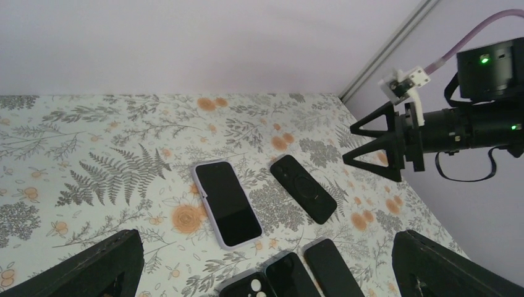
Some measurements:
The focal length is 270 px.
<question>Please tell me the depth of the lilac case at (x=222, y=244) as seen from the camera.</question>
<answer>15.3 inches.</answer>
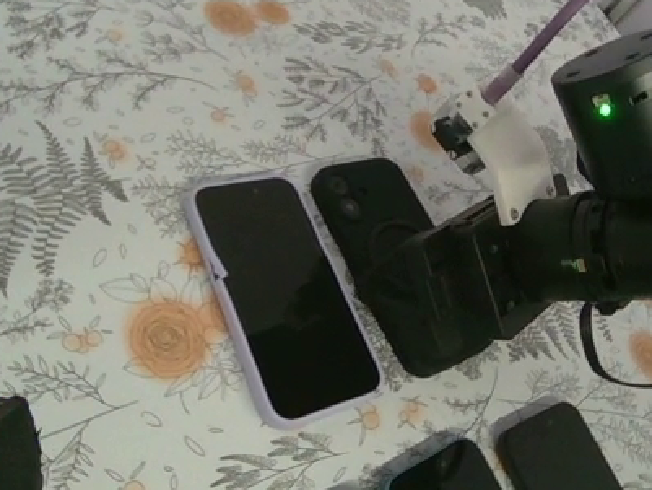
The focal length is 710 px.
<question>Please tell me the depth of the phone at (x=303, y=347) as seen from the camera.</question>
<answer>15.3 inches.</answer>
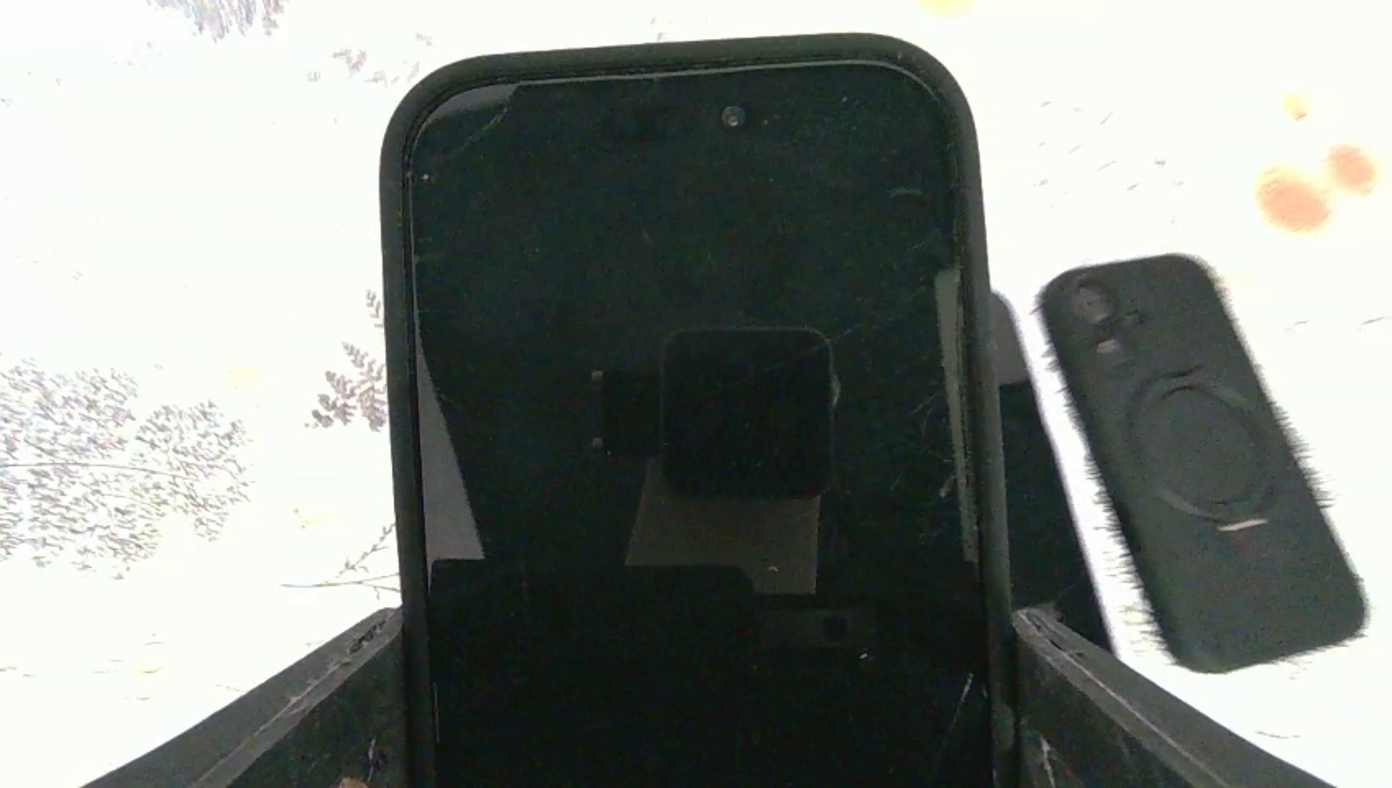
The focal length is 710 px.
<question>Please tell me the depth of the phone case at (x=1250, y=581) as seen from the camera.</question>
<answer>9.6 inches.</answer>
